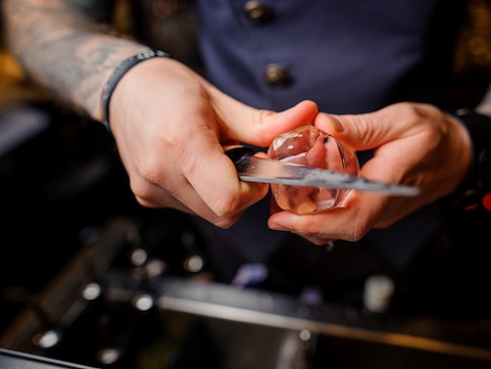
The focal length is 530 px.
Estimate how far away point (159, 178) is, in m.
0.414
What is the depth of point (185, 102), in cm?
41.7
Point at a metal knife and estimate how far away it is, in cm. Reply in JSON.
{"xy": [305, 175], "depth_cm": 31.5}
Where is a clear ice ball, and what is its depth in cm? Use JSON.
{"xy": [311, 156], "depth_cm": 34.6}
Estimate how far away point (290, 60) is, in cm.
51.4
